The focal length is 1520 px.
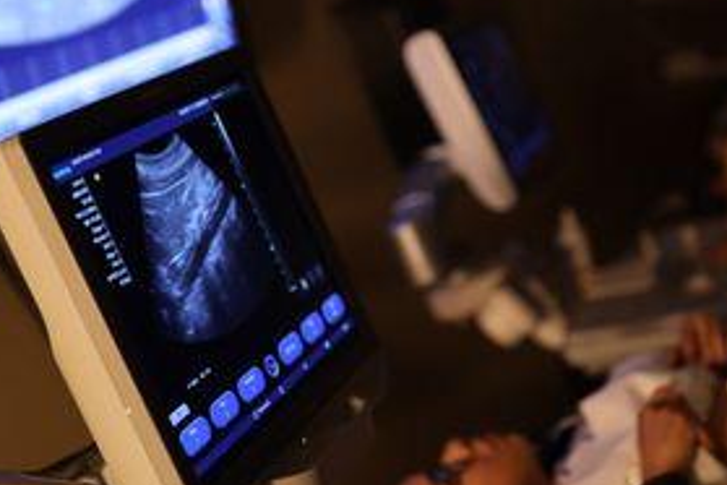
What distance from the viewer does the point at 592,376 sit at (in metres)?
2.40

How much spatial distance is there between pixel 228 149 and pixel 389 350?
43.9 inches

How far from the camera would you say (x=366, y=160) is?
8.40ft

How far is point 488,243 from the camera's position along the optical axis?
2892 millimetres

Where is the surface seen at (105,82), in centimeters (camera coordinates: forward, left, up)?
(189, 32, 20)

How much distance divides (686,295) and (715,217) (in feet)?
2.00

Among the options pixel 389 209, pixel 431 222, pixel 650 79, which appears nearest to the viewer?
pixel 431 222

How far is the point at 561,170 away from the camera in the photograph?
331 centimetres

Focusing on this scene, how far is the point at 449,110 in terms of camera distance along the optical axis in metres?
2.20

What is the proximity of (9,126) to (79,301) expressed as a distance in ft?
2.01

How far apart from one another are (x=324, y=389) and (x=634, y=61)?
2.36 m

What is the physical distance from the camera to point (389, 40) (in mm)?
2437

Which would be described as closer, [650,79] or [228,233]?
[228,233]

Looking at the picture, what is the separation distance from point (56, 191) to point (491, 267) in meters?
1.18

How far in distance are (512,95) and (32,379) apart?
89 cm

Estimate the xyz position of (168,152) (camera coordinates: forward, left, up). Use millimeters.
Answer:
(1360, 174, 80)

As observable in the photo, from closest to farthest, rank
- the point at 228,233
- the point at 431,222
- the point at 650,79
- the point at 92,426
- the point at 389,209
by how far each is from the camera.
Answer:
the point at 92,426 → the point at 228,233 → the point at 431,222 → the point at 389,209 → the point at 650,79

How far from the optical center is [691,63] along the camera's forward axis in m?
3.59

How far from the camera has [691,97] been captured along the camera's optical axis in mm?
3839

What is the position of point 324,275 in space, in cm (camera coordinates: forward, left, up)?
(158, 4, -3)

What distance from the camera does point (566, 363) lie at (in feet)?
8.16

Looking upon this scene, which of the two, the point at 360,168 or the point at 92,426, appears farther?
the point at 360,168

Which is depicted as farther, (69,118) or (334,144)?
(334,144)
